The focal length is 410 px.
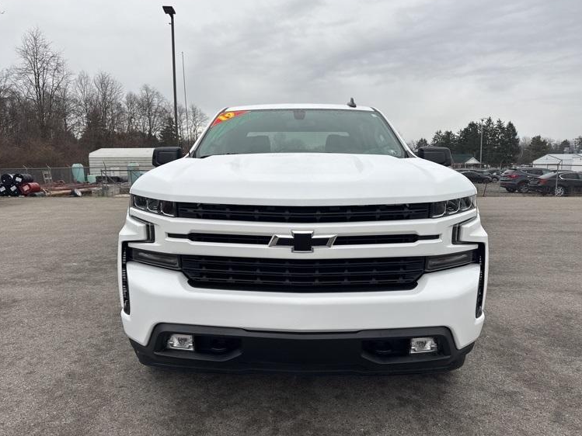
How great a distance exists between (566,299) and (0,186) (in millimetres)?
24713

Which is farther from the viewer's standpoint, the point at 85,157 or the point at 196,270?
the point at 85,157

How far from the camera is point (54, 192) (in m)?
22.2

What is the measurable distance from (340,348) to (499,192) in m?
27.1

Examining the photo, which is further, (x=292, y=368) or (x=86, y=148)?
(x=86, y=148)

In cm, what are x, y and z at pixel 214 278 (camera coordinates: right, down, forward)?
(-39, 31, 206)

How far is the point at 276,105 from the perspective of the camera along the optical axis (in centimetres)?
403

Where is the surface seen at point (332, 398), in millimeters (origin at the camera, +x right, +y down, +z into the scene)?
(248, 1091, 2444)

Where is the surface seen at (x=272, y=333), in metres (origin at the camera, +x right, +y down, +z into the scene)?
(-0.09, 0.55, 1.93)

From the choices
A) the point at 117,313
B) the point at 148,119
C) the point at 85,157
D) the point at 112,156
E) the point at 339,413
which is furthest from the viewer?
the point at 148,119

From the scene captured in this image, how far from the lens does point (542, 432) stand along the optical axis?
214 cm

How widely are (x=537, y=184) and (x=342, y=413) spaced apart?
24.8 metres

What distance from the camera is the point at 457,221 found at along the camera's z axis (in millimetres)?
2094

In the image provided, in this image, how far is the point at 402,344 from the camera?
201cm

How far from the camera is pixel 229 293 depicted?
1988mm

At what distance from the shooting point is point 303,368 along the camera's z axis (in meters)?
1.97

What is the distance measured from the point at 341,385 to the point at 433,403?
55cm

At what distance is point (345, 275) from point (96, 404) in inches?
66.5

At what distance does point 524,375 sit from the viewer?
2.74 metres

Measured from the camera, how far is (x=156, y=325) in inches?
79.4

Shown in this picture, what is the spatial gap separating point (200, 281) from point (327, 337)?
0.70 m

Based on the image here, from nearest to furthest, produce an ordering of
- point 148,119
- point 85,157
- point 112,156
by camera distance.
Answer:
1. point 112,156
2. point 85,157
3. point 148,119

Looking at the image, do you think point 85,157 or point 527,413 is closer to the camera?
point 527,413
